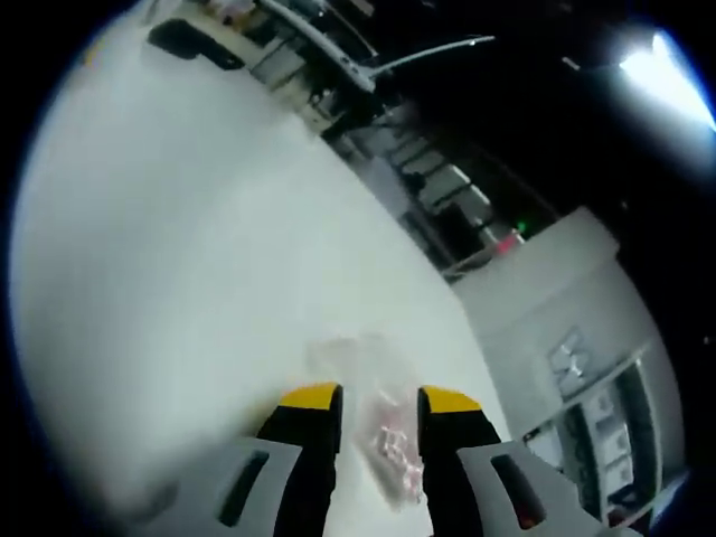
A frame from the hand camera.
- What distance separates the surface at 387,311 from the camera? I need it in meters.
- 0.246 meters.
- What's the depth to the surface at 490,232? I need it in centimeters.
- 299.5 centimeters.
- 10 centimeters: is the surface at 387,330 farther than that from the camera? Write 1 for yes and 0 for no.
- 1
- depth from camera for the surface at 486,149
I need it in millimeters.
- 3327 millimeters.
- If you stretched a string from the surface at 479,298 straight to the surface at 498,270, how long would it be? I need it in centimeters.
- 37.7 centimeters.
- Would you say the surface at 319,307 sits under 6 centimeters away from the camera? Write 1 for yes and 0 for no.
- 0
